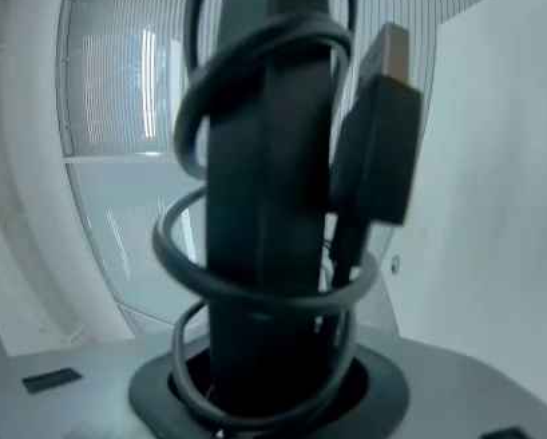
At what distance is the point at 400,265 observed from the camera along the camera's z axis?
1.706 ft

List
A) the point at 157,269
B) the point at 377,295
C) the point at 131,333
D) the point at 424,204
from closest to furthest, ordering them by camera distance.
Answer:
the point at 424,204
the point at 377,295
the point at 157,269
the point at 131,333

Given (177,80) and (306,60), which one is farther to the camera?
(177,80)

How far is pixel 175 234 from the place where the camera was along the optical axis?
82.6 centimetres

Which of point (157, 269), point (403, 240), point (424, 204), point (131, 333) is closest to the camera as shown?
point (424, 204)

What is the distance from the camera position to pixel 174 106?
1.893 feet

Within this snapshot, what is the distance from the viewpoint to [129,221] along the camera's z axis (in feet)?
2.816

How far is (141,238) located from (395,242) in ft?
3.533

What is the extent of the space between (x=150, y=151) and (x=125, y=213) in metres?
0.379

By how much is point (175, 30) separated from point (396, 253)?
991mm

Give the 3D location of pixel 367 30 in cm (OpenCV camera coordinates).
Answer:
(24.9, -49.7, 37.8)

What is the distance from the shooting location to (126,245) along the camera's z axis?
942 millimetres

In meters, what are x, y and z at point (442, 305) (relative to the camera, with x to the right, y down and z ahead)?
(0.350, 0.185, 0.334)

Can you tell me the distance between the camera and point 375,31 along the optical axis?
0.375m

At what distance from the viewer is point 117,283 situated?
3.749 feet

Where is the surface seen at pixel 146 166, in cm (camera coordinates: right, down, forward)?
(-50.0, -20.3, 70.2)

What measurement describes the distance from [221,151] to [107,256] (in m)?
1.424

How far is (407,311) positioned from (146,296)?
134.1 cm

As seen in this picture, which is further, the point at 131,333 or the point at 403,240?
the point at 131,333

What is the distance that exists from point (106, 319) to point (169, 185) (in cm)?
180.0

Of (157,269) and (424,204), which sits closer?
(424,204)

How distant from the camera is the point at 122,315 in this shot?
4.425ft

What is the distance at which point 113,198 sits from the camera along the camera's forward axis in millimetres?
819
